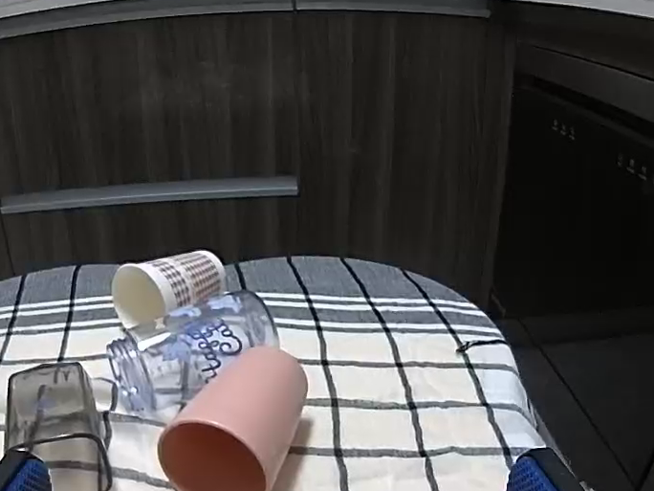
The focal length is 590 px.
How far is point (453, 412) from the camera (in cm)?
43.2
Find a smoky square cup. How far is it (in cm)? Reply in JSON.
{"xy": [59, 430], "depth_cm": 37.7}
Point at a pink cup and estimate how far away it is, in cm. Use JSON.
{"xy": [233, 430], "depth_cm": 32.6}
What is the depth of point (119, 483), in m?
0.38
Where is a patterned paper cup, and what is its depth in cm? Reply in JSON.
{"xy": [165, 285], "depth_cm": 50.4}
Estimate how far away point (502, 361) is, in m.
0.49
